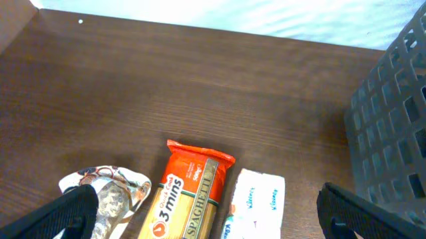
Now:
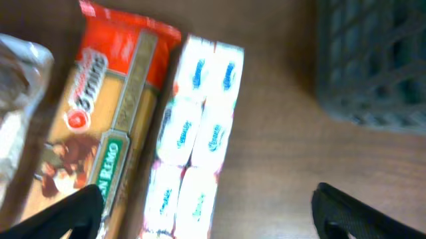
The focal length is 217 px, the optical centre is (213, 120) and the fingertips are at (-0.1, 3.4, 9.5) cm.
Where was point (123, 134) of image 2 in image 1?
out of view
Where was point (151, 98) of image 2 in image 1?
[212, 210]
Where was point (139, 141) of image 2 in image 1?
out of view
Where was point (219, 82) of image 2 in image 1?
[267, 204]
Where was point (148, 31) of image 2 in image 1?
[212, 159]
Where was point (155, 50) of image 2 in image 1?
[216, 173]
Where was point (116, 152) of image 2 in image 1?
out of view
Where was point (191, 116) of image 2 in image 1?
[246, 232]
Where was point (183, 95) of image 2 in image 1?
[239, 215]
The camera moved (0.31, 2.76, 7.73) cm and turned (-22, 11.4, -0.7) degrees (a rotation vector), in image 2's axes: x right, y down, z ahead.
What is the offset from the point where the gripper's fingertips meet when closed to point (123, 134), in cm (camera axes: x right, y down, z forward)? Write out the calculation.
In image 1: out of view, so can't triangulate
Estimated depth ≈ 20.2 cm
Right of the camera ≈ -8.5 cm
Down from the camera ≈ 1.4 cm
Offset = (right, down, depth) - fingertips = (-8.5, 1.4, 20.2) - (-0.1, 3.4, 9.5) = (-8.4, -2.0, 10.7) cm
Between the fingers? no
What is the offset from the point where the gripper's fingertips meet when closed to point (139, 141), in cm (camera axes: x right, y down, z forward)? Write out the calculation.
In image 1: out of view, so can't triangulate
Estimated depth ≈ 21.3 cm
Right of the camera = (x - centre x) · depth / focal length = (139 - 213) · 21.3 / 217 = -7.3 cm
Down from the camera = (y - centre y) · depth / focal length = (141 - 120) · 21.3 / 217 = 2.1 cm
Offset = (right, down, depth) - fingertips = (-7.3, 2.1, 21.3) - (-0.1, 3.4, 9.5) = (-7.2, -1.3, 11.8) cm
Between the fingers? no
